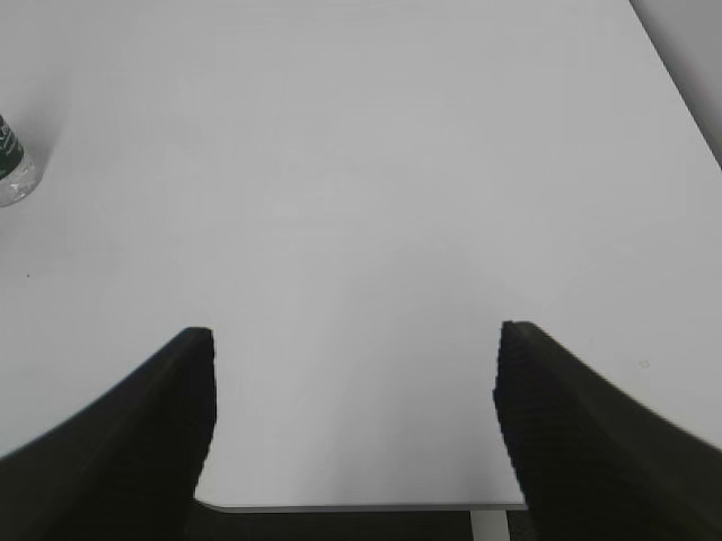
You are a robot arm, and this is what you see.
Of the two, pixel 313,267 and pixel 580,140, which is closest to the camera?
Pixel 313,267 is closer to the camera.

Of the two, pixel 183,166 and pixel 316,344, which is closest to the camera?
Pixel 316,344 is closer to the camera.

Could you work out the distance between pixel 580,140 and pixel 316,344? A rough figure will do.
roughly 29 cm

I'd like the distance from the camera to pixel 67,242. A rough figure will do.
43 cm or so.

